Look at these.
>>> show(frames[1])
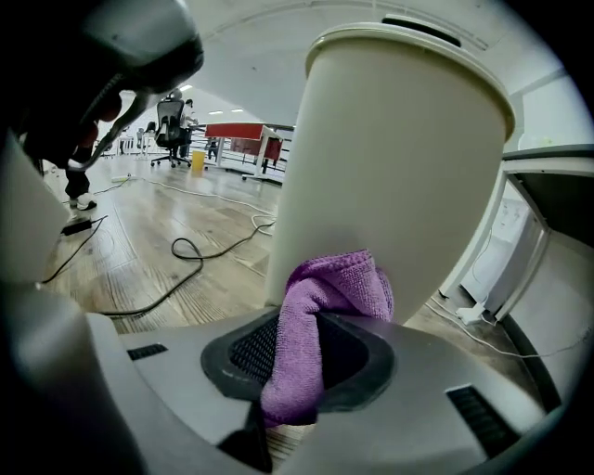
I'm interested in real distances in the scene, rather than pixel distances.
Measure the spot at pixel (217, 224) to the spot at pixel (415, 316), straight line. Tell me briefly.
About 755 mm apart.
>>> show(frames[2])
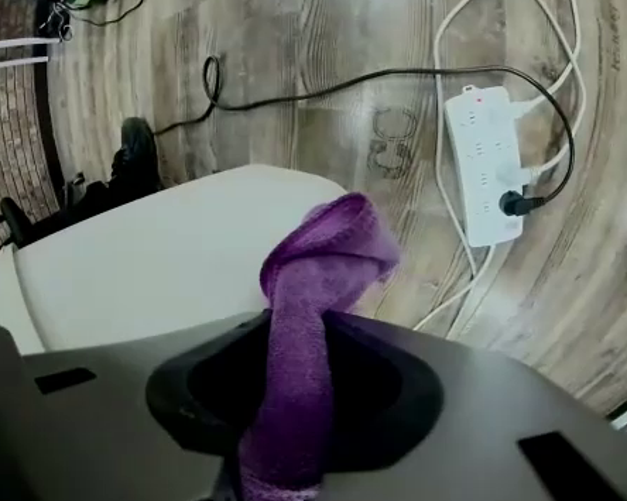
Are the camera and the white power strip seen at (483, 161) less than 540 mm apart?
Yes
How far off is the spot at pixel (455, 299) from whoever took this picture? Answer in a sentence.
The depth is 377 mm.
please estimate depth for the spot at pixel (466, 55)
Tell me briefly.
Depth: 175 mm.
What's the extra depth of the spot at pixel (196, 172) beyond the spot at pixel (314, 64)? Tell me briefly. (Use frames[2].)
Roughly 180 mm.
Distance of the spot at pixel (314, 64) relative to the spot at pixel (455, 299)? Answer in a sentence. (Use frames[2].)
The distance is about 476 mm.
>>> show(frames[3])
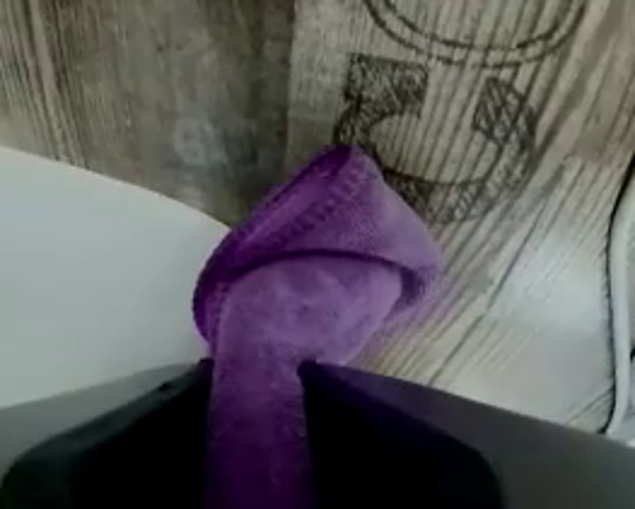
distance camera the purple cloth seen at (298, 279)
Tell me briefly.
102 mm.
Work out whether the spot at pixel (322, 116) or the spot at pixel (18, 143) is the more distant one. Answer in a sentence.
The more distant is the spot at pixel (18, 143).
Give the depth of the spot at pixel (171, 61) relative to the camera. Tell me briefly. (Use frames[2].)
Maybe 287 mm.
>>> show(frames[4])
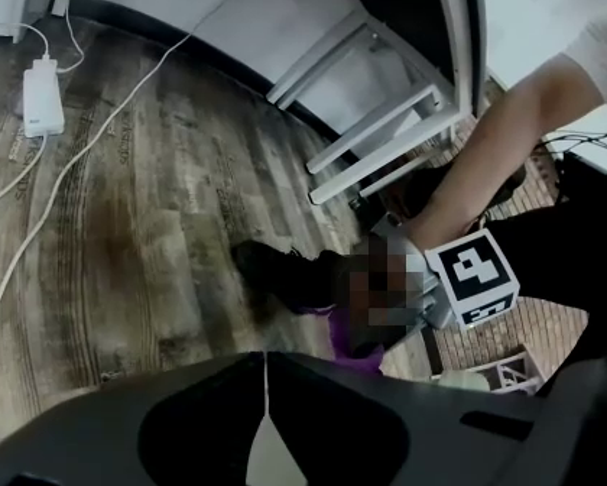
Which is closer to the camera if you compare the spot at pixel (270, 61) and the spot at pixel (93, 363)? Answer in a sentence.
The spot at pixel (93, 363) is the nearer one.
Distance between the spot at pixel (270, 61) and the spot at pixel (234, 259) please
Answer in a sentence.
It's about 1076 mm.
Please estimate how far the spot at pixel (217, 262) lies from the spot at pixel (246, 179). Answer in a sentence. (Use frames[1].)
It comes to 1831 mm.
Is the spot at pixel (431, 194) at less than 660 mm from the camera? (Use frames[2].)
Yes
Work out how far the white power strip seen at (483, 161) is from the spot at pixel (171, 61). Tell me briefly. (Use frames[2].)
Around 605 mm.
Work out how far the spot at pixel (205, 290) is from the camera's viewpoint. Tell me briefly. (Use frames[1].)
247 mm.
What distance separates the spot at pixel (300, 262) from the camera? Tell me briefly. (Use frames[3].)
Roughly 104 mm from the viewpoint.
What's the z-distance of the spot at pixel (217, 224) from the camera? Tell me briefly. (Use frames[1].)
Around 501 mm.
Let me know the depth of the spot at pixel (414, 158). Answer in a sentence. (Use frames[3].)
The spot at pixel (414, 158) sits about 113 mm away.
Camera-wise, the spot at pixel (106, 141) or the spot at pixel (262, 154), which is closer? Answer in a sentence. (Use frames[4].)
The spot at pixel (106, 141) is the nearer one.
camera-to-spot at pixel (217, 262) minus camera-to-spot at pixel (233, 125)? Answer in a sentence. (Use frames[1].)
My estimate is -1194 mm.
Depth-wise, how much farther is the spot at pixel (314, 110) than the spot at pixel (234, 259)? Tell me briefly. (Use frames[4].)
Close to 876 mm.
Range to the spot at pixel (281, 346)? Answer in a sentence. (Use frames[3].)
I'd say 94 mm.
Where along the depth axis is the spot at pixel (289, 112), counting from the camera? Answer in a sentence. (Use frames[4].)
I'd say 1292 mm.
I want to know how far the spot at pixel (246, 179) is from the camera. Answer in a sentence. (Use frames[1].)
It's roughly 1830 mm from the lens.
